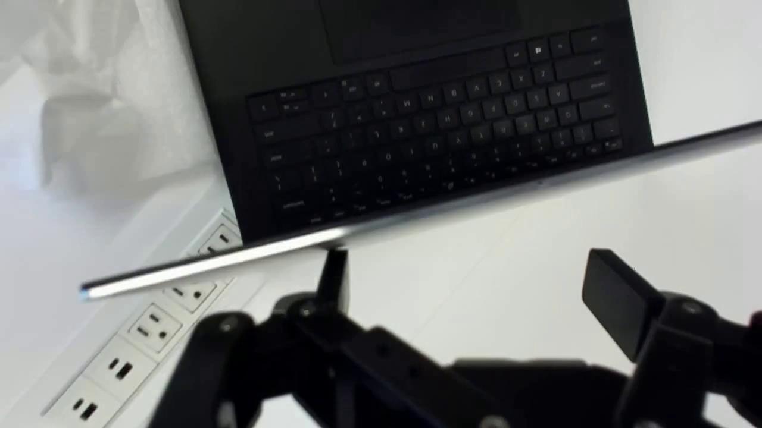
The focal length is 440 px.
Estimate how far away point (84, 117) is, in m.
0.268
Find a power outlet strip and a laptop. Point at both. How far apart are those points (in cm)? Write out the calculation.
Power outlet strip: pixel (117, 372), depth ≈ 31.1 cm
Laptop: pixel (395, 106), depth ≈ 32.1 cm
Difference across the image ≈ 27.6 cm
Depth difference = 32.1 − 31.1 = 1.0 cm
Total distance = √(difference across the image² + depth difference²) = √(27.6² + 1.0²) = 27.6 cm
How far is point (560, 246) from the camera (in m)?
0.364
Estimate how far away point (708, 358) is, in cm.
8.9
